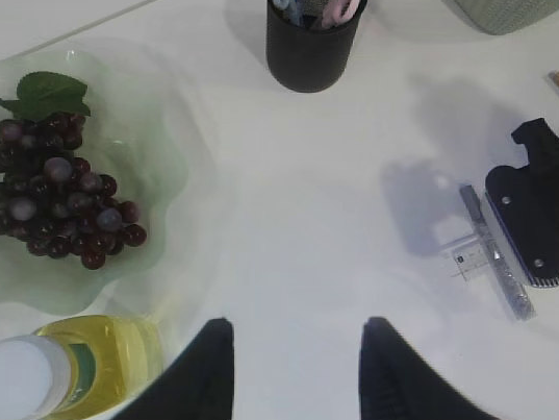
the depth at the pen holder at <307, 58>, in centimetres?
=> 44.2 centimetres
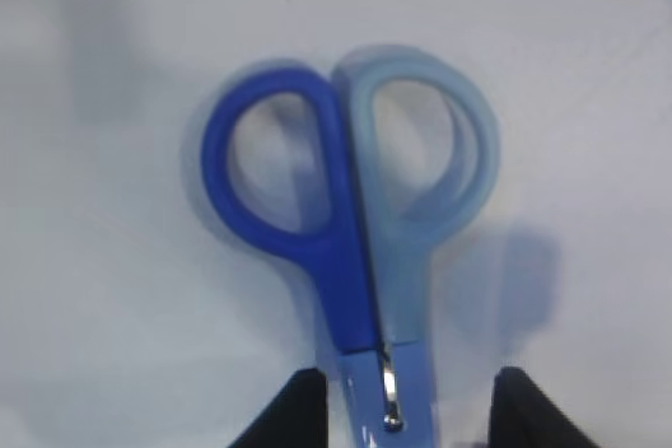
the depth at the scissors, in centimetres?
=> 11.9 centimetres
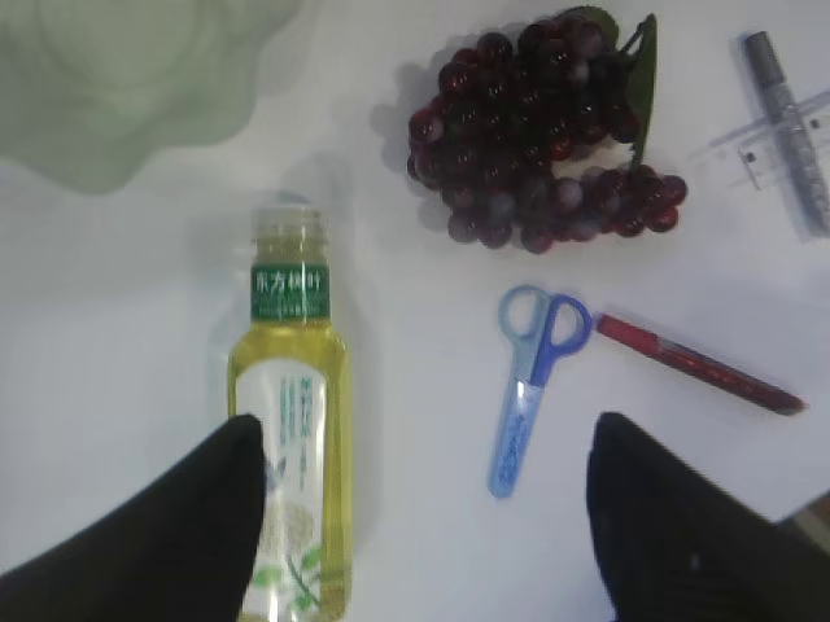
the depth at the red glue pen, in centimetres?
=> 37.1 centimetres
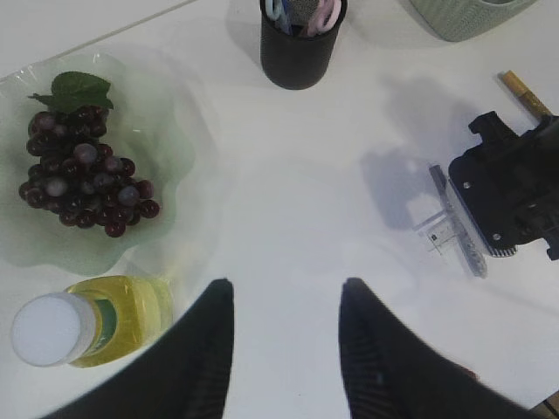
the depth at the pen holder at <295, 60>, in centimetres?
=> 44.2 centimetres
